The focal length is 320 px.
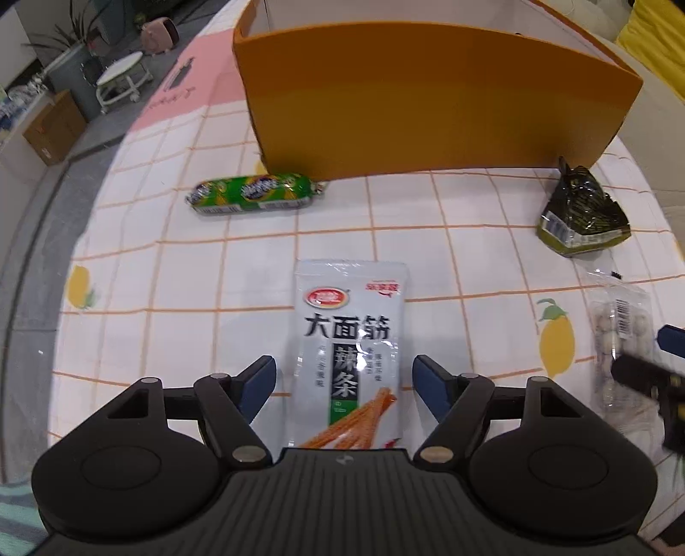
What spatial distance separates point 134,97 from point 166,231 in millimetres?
1390

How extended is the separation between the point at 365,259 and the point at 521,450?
148 millimetres

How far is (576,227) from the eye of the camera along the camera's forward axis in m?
0.180

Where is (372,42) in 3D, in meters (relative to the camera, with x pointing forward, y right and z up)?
(0.123, 0.014, 0.120)

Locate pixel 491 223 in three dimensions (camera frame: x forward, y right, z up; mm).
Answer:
(200, 100, 43)

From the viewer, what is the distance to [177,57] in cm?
120.2

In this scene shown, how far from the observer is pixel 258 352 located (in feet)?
0.557

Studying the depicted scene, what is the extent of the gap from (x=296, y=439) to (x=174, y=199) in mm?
192

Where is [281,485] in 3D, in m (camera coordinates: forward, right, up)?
(0.051, -0.012, -0.037)

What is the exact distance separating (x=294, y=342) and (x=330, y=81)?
0.463 ft

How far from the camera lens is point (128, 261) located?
197 millimetres

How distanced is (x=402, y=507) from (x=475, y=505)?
0.045 ft

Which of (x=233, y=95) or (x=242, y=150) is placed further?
(x=233, y=95)

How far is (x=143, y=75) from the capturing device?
1.037m

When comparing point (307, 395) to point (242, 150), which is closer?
point (307, 395)

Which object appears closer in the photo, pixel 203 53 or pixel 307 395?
pixel 307 395

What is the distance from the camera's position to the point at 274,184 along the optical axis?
191 mm

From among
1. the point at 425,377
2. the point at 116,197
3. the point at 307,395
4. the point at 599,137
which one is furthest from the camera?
the point at 116,197

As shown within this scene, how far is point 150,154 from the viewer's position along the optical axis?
0.806 ft

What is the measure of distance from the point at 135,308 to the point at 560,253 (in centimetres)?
29.5

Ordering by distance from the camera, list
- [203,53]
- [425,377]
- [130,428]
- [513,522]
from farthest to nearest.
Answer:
[203,53], [425,377], [130,428], [513,522]

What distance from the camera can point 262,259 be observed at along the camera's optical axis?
0.635 feet

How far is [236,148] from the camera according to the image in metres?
0.236
